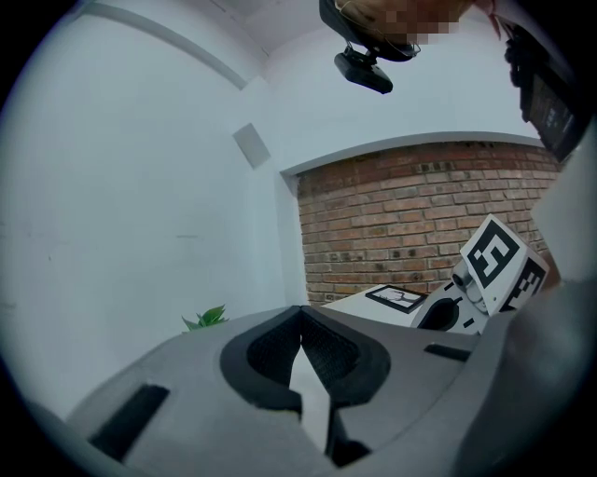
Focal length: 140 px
I need to know: is the spot at pixel (222,304) nearer the camera than the spot at pixel (342,284) is?
=> Yes.
Estimate the real-world distance between the spot at pixel (389,181) and the spot at pixel (342,284).
=> 23.8in.
Which would the camera see as farther away: the spot at pixel (240,198) or the spot at pixel (411,313)?
=> The spot at pixel (240,198).
If you measured from the camera, would the spot at pixel (320,279) or the spot at pixel (389,181) be closer?
=> The spot at pixel (389,181).
Give me the depth of the spot at pixel (326,222).
=> 31.0in.
